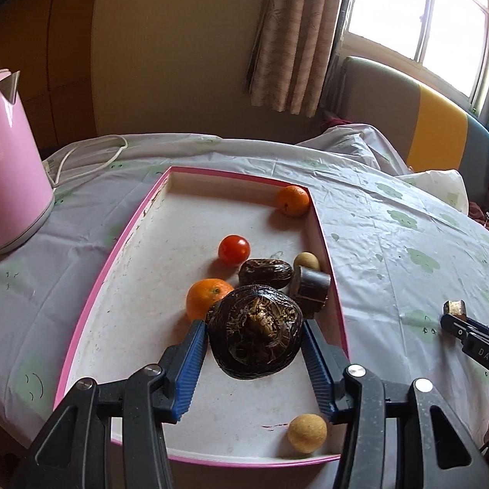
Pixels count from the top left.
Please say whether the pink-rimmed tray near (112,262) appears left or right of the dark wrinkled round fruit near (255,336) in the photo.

Left.

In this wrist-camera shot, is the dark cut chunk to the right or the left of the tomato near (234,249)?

Right.

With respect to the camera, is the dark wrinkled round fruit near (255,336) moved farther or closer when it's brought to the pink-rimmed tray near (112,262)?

Farther.

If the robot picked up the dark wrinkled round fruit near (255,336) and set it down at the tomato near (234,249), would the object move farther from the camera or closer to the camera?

Farther.

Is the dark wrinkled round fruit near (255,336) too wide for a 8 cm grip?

No.

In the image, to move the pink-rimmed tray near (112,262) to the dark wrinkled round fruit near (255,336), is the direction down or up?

Down.

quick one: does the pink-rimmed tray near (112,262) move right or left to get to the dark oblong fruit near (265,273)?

Right.

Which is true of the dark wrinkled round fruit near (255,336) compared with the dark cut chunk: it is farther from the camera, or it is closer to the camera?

Closer.

